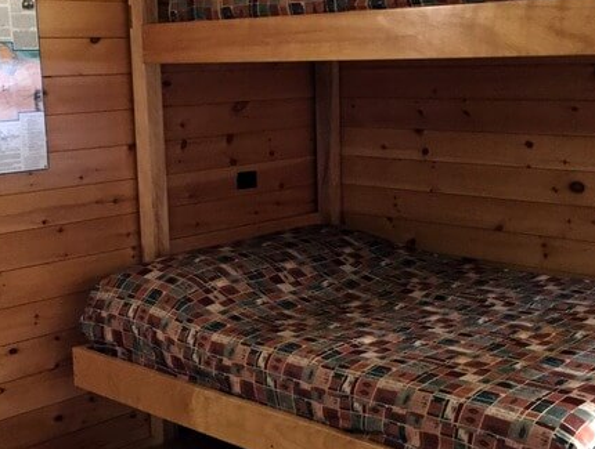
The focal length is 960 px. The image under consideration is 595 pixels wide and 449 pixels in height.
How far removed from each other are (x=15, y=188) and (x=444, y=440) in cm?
146

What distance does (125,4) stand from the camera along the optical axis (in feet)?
9.78

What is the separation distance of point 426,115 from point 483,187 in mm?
332

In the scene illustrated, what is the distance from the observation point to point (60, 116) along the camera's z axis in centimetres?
283

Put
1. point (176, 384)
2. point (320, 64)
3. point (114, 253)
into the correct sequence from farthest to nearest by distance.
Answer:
point (320, 64) > point (114, 253) > point (176, 384)

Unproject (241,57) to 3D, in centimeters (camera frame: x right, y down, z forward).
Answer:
(-15, -46, 263)

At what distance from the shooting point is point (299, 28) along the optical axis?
2.47m

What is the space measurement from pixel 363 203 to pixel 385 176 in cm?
15

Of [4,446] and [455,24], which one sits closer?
[455,24]

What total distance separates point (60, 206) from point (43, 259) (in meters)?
0.16

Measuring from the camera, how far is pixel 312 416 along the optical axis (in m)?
2.25

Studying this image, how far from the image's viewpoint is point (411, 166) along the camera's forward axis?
345 cm

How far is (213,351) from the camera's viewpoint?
248cm

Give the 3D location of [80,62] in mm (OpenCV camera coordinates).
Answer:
(-651, -487, 2881)

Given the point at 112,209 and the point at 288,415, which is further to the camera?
the point at 112,209

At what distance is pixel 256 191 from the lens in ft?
11.3

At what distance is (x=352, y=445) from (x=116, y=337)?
92cm

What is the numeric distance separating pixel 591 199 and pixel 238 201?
118cm

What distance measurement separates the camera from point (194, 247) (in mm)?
3261

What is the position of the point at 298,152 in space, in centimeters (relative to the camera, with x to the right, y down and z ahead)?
(0, -27, 357)

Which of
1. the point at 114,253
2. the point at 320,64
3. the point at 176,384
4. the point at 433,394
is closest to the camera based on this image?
the point at 433,394

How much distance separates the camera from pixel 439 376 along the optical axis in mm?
2092

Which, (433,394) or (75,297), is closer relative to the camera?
(433,394)
